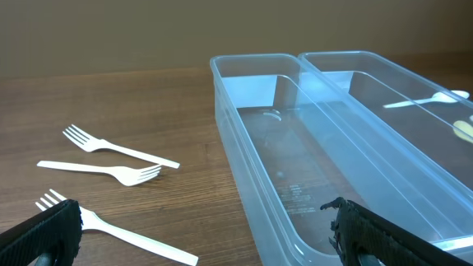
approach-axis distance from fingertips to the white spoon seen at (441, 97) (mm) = 226
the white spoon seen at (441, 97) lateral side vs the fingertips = right
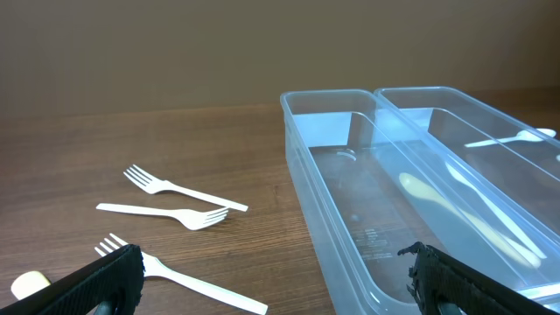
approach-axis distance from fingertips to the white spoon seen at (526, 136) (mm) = 226
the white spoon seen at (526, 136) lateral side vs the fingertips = right
